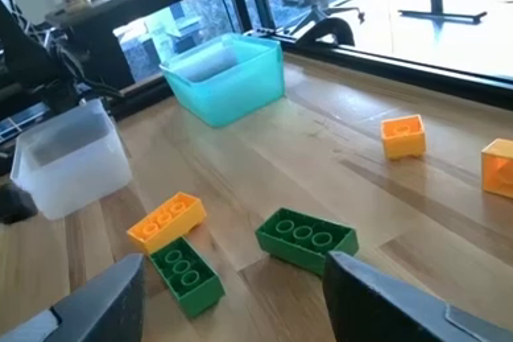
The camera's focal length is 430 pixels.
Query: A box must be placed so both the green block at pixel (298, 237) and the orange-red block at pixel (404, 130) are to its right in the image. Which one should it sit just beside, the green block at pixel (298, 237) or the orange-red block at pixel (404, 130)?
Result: the green block
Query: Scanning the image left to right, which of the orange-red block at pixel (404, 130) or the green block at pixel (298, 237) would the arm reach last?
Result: the orange-red block
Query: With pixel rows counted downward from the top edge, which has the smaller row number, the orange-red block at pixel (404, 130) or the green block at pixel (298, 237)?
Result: the orange-red block
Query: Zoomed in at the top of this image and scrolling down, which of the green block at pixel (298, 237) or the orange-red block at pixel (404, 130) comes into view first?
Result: the orange-red block
